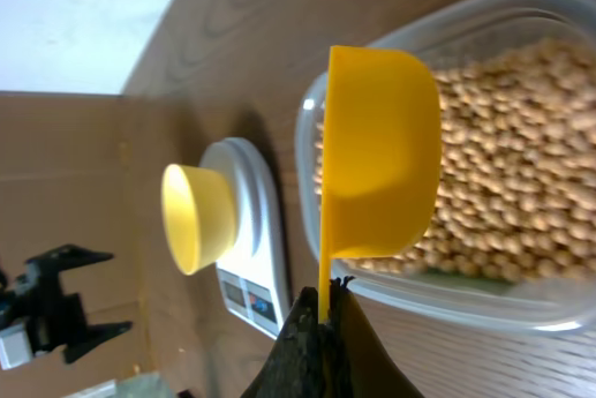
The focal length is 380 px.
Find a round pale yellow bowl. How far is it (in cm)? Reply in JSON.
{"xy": [197, 202], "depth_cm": 35.8}
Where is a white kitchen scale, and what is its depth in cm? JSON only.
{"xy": [251, 272], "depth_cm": 41.5}
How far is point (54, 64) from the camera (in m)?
0.810
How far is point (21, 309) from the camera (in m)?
0.441
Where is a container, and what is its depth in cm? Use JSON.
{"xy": [520, 13], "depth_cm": 12.0}
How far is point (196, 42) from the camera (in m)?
0.540
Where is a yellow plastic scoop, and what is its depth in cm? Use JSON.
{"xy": [382, 105], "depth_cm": 9.6}
